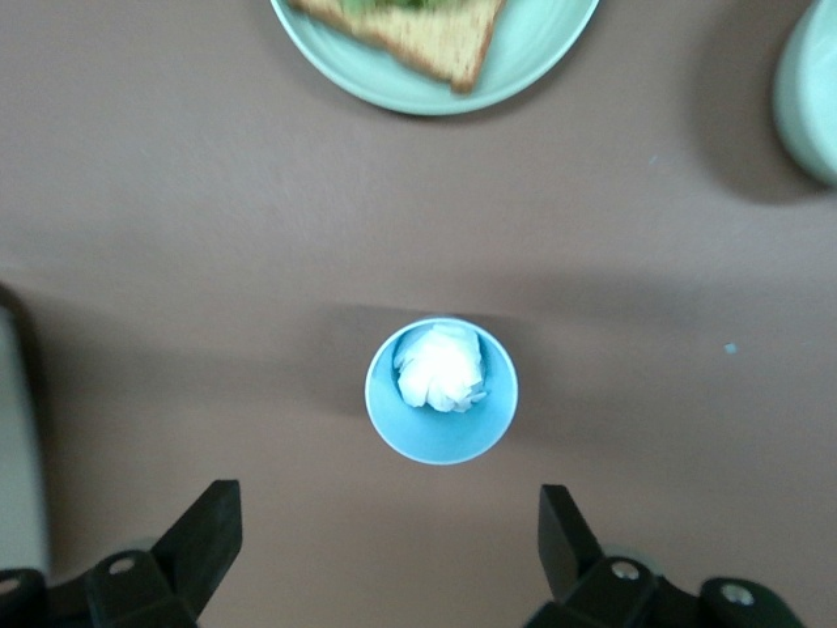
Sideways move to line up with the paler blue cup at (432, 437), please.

Maybe 16 mm right.

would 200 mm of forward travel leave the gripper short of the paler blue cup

No.

